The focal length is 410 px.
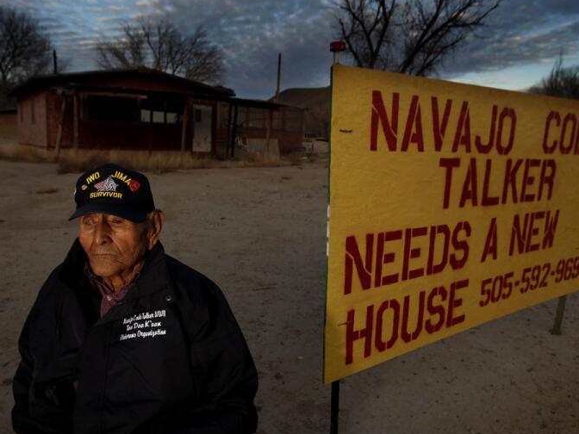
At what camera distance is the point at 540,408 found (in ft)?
9.96

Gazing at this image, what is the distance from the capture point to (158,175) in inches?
568

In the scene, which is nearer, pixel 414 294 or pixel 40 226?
pixel 414 294

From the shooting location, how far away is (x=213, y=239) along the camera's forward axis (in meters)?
6.62

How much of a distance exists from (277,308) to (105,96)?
16.8 meters

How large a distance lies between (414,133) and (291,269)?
3.45m

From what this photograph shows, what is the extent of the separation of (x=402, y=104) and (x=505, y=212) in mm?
1317

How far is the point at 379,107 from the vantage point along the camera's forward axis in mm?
2157

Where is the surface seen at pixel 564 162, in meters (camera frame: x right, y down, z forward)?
(2.11, -0.41, 3.43)

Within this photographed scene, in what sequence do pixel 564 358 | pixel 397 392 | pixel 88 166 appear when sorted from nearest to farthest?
pixel 397 392
pixel 564 358
pixel 88 166

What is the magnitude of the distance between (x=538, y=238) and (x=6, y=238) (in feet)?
22.9

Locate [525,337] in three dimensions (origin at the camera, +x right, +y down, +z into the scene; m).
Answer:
(2.26, 1.17, 4.16)

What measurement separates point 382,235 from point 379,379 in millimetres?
1569

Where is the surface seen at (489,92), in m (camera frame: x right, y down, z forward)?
(1.24, -0.78, 2.77)

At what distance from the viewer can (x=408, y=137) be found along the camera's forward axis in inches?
91.6

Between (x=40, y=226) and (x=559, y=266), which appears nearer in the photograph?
(x=559, y=266)

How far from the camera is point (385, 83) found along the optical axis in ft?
7.10

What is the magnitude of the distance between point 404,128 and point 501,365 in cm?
245

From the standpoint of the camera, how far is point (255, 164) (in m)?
20.2

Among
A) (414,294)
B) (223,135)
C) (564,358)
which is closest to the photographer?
(414,294)

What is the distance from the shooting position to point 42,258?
5308 millimetres

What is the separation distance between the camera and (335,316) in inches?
85.2
